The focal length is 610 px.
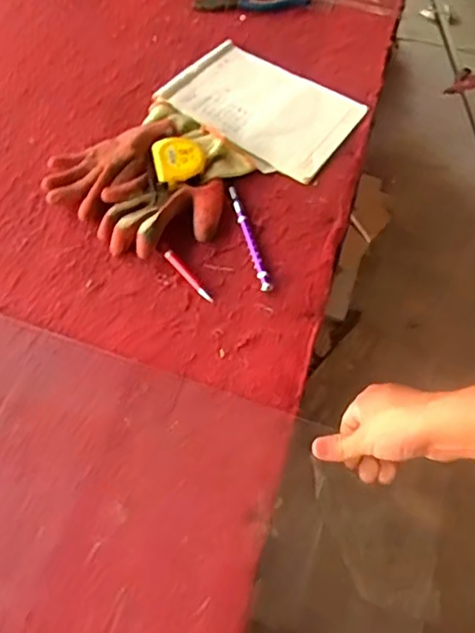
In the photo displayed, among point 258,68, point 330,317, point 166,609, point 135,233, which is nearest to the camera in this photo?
point 166,609

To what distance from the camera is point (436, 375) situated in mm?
1685

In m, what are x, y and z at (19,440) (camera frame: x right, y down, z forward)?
(-0.227, 0.128, 0.642)

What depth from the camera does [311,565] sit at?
1.339 metres

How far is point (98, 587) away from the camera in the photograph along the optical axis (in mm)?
577

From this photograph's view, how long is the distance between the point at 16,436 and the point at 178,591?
0.754 feet

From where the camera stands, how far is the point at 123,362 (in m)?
0.688

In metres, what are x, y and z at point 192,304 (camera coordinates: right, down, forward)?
(-0.054, -0.015, 0.727)

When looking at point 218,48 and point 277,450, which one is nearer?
point 277,450

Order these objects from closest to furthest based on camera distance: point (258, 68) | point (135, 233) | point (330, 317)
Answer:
1. point (135, 233)
2. point (258, 68)
3. point (330, 317)

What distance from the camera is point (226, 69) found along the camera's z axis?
3.086 feet

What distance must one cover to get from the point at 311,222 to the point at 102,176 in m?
0.279

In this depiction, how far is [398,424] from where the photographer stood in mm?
568

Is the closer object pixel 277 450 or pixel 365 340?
pixel 277 450

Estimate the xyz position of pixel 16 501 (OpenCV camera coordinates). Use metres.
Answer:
(-0.217, 0.182, 0.610)

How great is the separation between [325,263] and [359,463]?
25.2 cm

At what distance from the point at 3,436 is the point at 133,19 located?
73.2 centimetres

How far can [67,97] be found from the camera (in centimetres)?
90.6

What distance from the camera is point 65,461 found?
2.065 feet

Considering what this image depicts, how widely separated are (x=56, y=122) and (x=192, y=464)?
0.546m

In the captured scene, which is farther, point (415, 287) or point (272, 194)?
point (415, 287)

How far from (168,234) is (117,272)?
78mm

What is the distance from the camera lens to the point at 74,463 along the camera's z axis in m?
0.628
